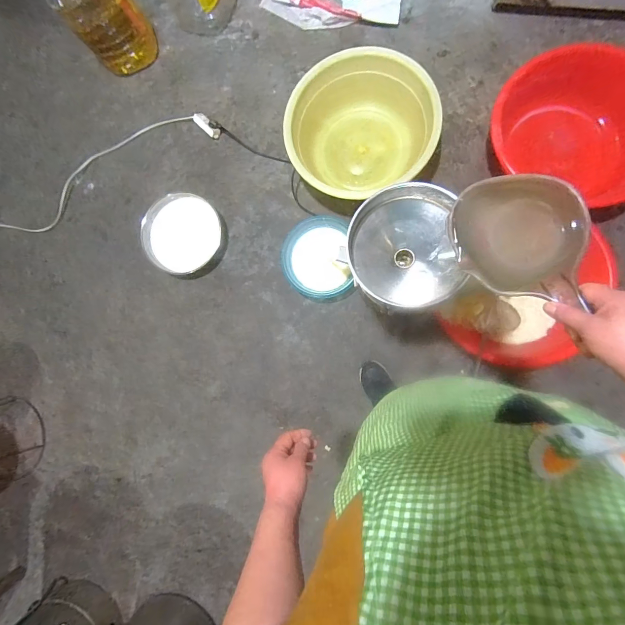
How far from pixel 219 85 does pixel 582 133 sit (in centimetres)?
136.3

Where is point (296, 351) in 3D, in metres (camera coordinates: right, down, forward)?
(-0.061, 0.143, 1.348)

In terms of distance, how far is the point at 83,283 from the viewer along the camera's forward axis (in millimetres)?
1470

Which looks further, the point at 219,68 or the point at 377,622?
the point at 219,68

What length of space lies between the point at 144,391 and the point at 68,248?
71.3cm

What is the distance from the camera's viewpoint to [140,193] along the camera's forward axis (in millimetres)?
1453

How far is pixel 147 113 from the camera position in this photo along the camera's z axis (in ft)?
4.78

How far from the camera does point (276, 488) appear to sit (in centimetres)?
51.5

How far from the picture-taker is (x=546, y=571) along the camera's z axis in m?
0.16

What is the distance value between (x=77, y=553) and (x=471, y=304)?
177.1 centimetres

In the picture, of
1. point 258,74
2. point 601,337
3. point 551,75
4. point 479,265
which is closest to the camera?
point 601,337

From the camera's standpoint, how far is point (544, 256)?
0.53 meters

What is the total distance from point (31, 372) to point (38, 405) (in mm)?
142

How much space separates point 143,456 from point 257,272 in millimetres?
840

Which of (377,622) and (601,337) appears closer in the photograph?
(377,622)

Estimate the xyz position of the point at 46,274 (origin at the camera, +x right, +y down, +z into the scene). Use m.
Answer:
(-1.133, -0.164, 1.480)

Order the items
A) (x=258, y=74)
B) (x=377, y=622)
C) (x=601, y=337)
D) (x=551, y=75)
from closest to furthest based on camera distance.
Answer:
(x=377, y=622), (x=601, y=337), (x=551, y=75), (x=258, y=74)

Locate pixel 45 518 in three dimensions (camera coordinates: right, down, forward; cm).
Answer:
(-106.9, 81.9, 144.0)

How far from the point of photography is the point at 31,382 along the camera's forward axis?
144.6cm

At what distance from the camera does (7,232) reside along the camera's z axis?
4.935 ft

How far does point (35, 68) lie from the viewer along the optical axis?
1.62 metres

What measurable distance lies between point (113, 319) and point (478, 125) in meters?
1.60

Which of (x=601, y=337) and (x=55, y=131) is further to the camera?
(x=55, y=131)
